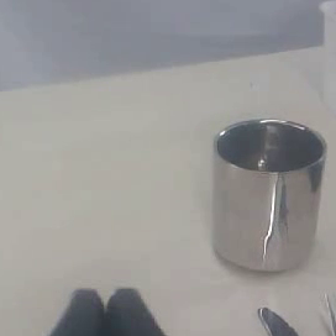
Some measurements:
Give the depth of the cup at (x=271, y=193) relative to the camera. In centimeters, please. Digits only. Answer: 34.2
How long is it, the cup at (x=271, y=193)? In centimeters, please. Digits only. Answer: 9.5
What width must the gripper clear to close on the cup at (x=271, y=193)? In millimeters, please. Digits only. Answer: 61
